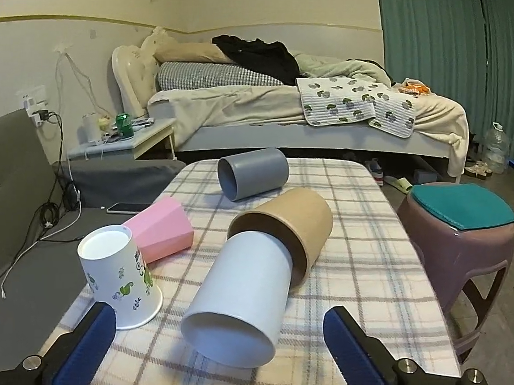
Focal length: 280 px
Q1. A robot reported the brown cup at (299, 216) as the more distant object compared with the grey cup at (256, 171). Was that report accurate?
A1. no

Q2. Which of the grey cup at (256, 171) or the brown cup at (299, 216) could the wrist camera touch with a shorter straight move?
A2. the brown cup

